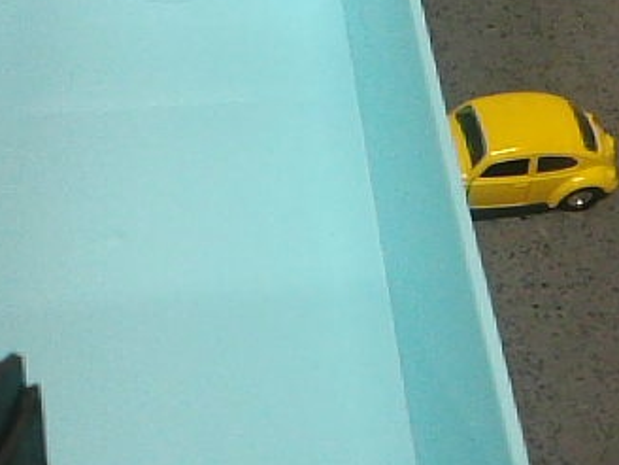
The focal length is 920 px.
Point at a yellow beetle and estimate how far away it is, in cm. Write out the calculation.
Position in the image: (531, 148)
Endpoints: (534, 91), (534, 205)
Size in the image = 205 - 91 = 114 px
True size ~ 4.8 cm
Depth = focal length * true size / size in the image = 920 * 4.8 / 114 = 38.7 cm
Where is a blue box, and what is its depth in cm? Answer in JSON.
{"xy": [95, 99], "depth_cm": 41.8}
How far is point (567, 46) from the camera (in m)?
0.462
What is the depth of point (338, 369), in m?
0.350
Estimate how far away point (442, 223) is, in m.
0.288
